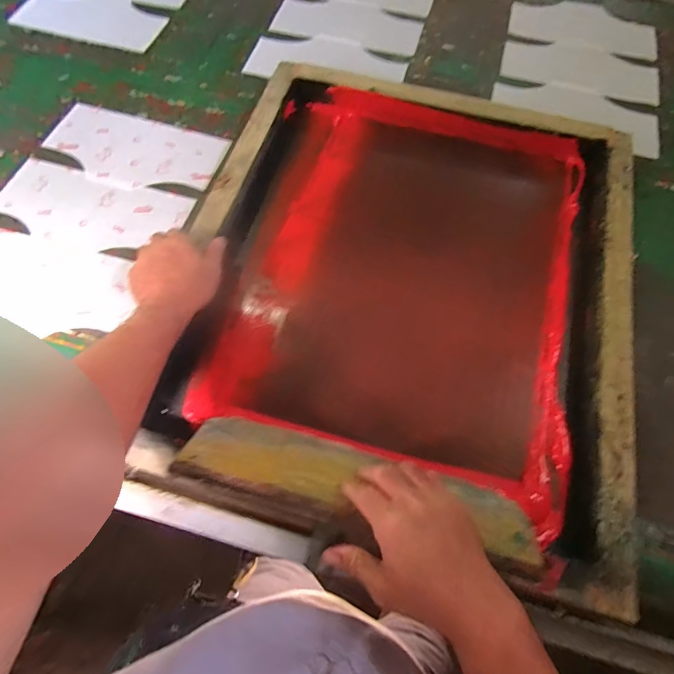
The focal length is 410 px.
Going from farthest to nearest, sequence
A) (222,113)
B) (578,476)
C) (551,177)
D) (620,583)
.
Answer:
(222,113) > (551,177) > (578,476) > (620,583)

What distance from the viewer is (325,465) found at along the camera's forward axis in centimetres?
47.0

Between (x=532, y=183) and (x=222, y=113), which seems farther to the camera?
(x=222, y=113)

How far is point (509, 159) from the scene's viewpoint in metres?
0.691

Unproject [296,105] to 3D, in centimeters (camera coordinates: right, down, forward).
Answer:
(-7.1, -42.1, 73.1)

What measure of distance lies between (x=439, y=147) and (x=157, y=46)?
630 mm

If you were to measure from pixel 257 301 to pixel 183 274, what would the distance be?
0.113 meters

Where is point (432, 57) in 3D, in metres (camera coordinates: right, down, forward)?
(0.199, -0.576, 0.805)

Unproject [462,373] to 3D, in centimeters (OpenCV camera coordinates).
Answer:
(16.9, 4.8, 54.0)

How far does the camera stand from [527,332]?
0.565 meters

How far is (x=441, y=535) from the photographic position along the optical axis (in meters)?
0.357

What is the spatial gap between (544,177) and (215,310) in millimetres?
589

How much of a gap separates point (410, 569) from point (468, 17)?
1.059 m

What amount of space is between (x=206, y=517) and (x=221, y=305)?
277 millimetres

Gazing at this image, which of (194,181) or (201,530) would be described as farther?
(194,181)

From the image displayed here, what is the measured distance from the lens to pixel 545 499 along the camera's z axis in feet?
1.588

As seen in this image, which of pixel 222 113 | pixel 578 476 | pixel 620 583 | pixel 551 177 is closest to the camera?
pixel 620 583

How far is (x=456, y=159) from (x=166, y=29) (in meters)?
0.688

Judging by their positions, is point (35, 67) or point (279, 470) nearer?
point (279, 470)

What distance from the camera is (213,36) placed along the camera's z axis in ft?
2.798

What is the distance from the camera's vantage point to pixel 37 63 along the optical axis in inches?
31.98

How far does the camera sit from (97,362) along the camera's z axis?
415 mm

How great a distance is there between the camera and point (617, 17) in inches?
33.94
